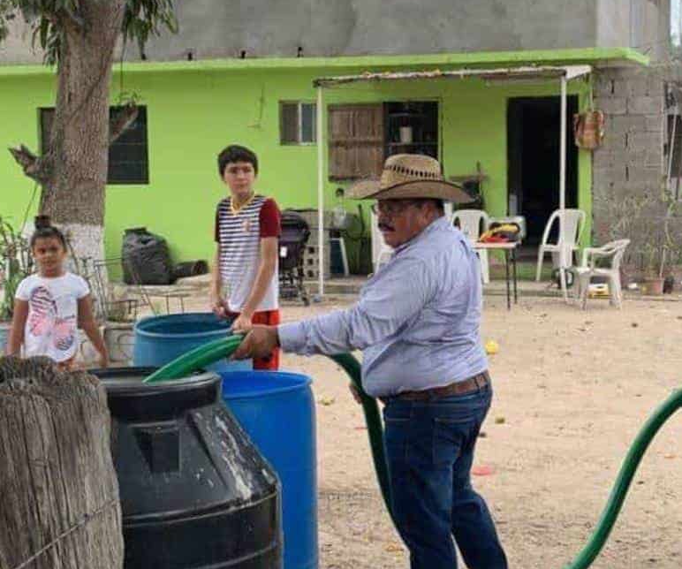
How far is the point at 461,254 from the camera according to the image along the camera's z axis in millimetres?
4061

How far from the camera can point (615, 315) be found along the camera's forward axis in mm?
13255

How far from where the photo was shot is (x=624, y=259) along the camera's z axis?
52.6 feet

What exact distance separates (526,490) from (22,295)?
2.91 metres

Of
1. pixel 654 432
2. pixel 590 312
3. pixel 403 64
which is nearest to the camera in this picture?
pixel 654 432

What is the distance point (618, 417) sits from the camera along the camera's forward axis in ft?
27.2

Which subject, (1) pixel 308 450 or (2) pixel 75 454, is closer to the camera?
(2) pixel 75 454

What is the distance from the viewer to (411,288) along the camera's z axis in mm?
3874

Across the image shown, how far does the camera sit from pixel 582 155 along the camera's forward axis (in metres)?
16.3

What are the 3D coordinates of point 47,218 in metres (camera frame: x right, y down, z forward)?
(-2.24, -0.50, 9.17)

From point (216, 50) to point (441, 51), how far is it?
3.56 metres

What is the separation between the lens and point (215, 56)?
18.2 m

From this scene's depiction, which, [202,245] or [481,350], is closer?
[481,350]

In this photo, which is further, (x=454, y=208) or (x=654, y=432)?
(x=454, y=208)

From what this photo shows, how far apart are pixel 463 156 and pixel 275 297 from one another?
1092cm

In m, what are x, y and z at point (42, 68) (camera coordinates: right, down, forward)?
(-4.56, -3.30, 18.35)

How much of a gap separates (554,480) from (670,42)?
18.8m

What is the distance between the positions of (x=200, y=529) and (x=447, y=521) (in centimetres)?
136

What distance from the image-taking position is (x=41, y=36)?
10.1 m

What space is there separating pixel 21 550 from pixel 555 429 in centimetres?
600

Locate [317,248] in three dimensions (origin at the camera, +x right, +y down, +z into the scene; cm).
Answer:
(-32, -50, 1654)

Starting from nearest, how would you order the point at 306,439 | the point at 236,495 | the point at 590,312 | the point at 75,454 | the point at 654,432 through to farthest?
the point at 75,454 < the point at 236,495 < the point at 306,439 < the point at 654,432 < the point at 590,312

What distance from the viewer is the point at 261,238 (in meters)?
6.25
